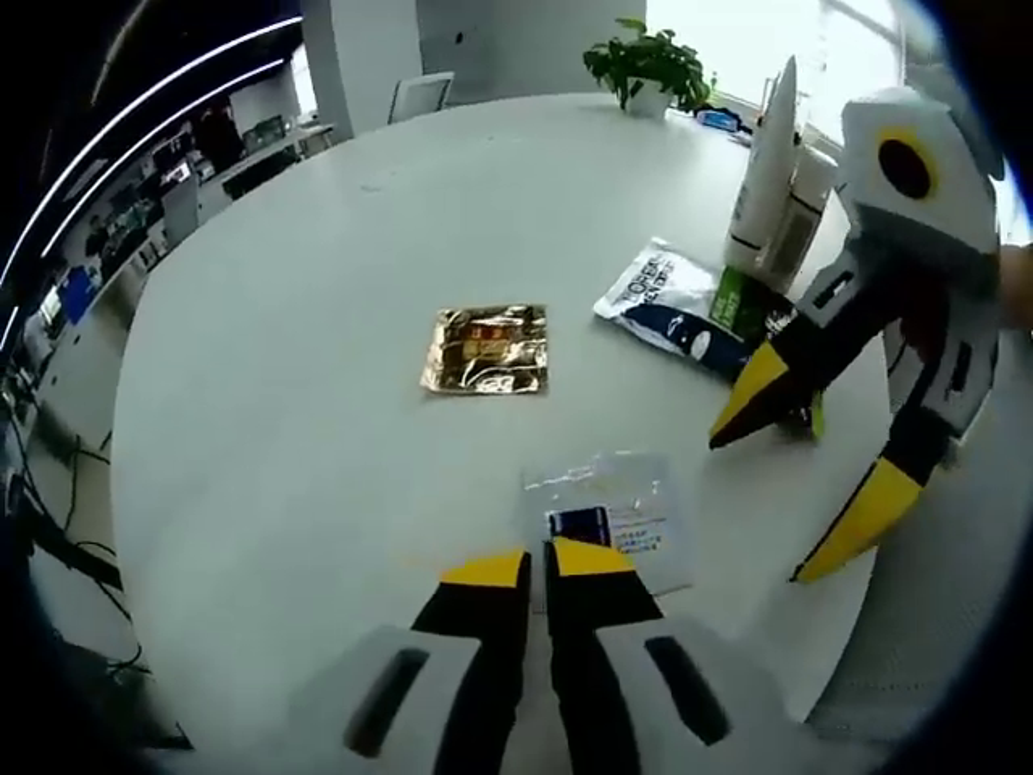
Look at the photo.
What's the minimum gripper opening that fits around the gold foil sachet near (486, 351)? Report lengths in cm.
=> 6.4
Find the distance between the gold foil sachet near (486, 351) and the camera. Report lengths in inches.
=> 7.1
